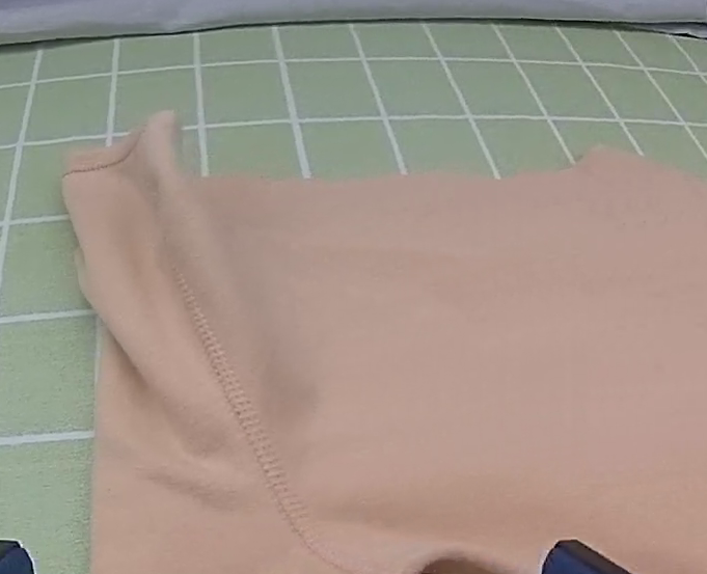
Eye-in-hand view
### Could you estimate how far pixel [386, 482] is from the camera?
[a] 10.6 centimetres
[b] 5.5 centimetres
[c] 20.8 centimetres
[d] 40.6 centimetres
c

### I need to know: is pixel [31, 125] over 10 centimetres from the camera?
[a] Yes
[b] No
a

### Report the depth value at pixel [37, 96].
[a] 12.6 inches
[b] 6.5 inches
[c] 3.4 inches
a

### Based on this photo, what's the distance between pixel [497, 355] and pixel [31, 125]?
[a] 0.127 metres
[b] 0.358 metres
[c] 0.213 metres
c

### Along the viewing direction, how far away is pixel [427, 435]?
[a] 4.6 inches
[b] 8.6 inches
b

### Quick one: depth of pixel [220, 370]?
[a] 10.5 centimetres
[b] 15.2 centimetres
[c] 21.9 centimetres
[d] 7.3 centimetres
c

